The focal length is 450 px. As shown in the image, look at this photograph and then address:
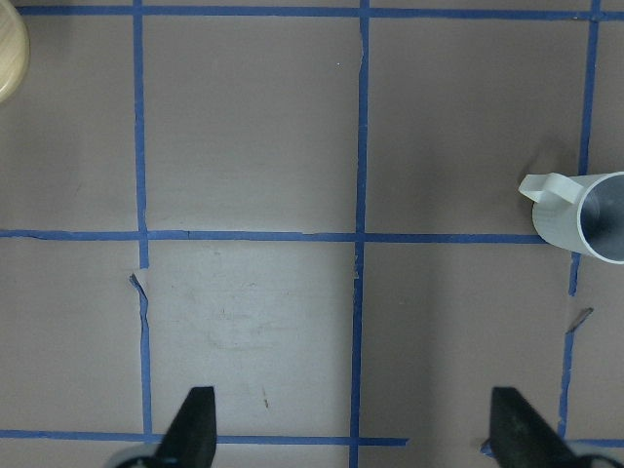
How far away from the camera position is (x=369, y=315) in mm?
515

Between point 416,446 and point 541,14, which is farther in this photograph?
point 416,446

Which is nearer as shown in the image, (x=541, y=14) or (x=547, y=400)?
(x=541, y=14)

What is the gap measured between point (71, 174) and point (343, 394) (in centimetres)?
39.7

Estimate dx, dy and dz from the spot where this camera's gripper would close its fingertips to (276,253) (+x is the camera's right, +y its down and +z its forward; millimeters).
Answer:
(-57, -36, 348)

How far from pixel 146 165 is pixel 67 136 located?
92 millimetres

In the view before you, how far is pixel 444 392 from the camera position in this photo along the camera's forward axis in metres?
0.524

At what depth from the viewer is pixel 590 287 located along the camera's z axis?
509mm

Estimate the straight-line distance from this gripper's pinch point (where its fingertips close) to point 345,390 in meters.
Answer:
0.386

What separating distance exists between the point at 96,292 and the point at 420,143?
40.3 cm

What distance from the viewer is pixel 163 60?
0.487 meters

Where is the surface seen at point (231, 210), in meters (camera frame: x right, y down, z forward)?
(-0.095, -0.026, 0.504)

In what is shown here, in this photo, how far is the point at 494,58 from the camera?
0.483m

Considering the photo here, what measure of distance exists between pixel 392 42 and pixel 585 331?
1.283ft

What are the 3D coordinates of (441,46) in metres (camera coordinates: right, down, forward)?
(0.134, -0.200, 0.482)

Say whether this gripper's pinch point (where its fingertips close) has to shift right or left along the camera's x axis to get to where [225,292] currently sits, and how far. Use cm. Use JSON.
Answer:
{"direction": "left", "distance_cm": 11.5}

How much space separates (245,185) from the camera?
0.501 m

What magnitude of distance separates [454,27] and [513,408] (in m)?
0.451

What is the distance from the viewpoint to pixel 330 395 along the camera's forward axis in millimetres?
525

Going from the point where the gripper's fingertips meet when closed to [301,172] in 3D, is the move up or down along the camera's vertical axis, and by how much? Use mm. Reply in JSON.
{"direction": "up", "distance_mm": 126}

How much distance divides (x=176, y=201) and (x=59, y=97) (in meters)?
0.169

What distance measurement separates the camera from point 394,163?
0.496m

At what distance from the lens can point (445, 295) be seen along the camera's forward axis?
1.679 feet

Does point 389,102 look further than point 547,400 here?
No

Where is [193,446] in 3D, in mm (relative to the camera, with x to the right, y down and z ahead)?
(-33, 57, 121)
